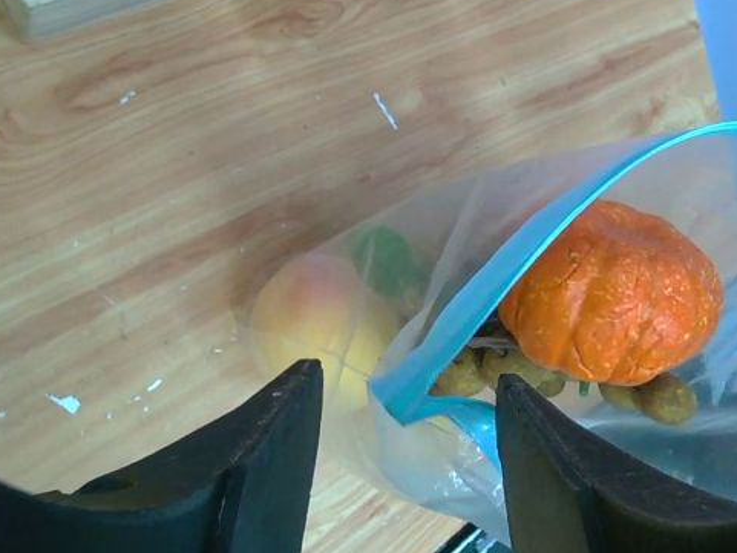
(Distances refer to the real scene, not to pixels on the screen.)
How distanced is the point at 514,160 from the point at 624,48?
0.552 ft

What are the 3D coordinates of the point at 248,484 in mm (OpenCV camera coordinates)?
(-16, 28, 81)

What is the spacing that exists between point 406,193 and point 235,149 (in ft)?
0.385

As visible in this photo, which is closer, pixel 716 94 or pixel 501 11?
pixel 501 11

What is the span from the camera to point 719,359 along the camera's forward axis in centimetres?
22.7

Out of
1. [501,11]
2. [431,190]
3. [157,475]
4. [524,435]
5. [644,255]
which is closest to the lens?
[157,475]

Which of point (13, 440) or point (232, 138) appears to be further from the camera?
point (232, 138)

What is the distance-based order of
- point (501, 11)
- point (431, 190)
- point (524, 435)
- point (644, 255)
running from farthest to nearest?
point (501, 11) → point (431, 190) → point (644, 255) → point (524, 435)

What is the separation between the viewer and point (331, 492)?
0.381 meters

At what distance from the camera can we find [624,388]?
0.228 metres

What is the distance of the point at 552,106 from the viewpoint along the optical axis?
0.470m

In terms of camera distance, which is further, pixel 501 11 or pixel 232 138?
pixel 501 11

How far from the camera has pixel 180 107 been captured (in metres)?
0.334

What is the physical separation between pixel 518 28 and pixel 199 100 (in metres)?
0.251

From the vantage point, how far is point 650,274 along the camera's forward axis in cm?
18.4

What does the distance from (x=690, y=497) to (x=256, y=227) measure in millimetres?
310

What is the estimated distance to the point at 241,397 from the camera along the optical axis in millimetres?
352

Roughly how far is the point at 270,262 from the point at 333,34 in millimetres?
147

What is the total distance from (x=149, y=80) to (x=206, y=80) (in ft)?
0.098

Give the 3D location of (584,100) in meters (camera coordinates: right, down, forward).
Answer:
(0.179, -0.146, 0.488)

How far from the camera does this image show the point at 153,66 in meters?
0.327

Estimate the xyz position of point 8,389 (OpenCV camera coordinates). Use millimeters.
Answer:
(-174, 55, 297)

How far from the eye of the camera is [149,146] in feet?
1.071
